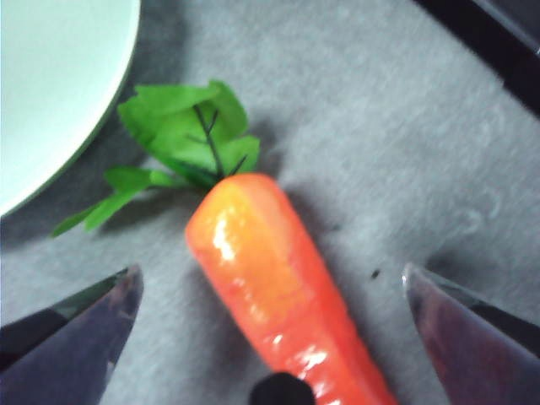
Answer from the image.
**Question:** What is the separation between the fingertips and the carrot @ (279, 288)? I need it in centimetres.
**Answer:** 1.1 centimetres in a straight line.

